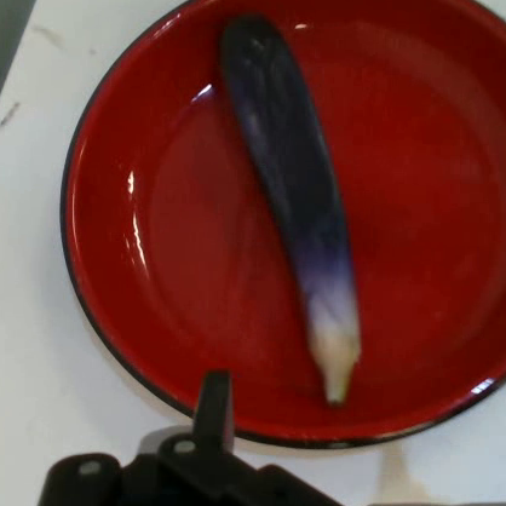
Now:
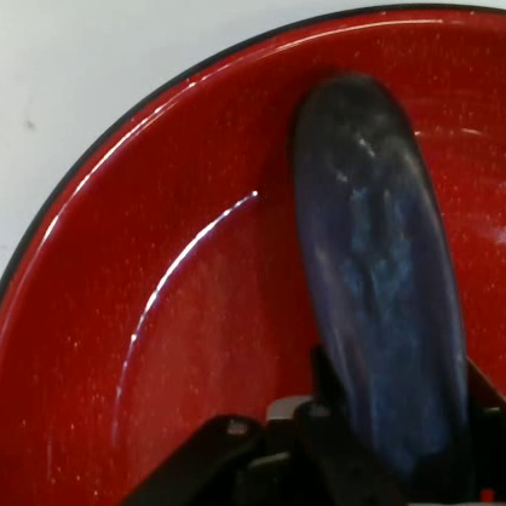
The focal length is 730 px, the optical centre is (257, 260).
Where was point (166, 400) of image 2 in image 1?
[171, 195]
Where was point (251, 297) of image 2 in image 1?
[220, 139]
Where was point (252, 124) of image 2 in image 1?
[217, 37]
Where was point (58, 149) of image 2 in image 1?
[109, 64]
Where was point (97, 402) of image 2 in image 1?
[133, 196]
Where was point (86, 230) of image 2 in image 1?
[124, 97]
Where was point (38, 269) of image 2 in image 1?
[98, 116]
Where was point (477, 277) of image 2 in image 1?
[350, 121]
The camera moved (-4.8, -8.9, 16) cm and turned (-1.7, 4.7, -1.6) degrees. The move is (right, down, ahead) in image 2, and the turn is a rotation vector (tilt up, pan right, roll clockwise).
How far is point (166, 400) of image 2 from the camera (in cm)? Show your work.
Match in image 1: (171, 195)
Lens distortion: small
With the camera's turn undone = (171, 195) rotated by (1.7, -4.7, 1.6) degrees = (111, 169)
Disparity in y = 169 − 400 = -231 px
Pixels from centre = 169 − 260 = -91 px
Depth = (focal length × move down − pixels from centre × move ahead) ÷ disparity = (730 × (-8.9) − (-91) × 16) ÷ (-231) = (-6497 − (-1456)) ÷ (-231) = -5041 ÷ (-231) = 21.8 cm
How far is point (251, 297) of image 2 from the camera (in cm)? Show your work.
Match in image 1: (220, 139)
Lens distortion: small
With the camera's turn undone = (220, 139) rotated by (1.7, -4.7, 1.6) degrees = (163, 114)
Disparity in y = 114 − 297 = -183 px
Pixels from centre = 114 − 260 = -146 px
Depth = (focal length × move down − pixels from centre × move ahead) ÷ disparity = (730 × (-8.9) − (-146) × 16) ÷ (-183) = (-6497 − (-2336)) ÷ (-183) = -4161 ÷ (-183) = 22.7 cm
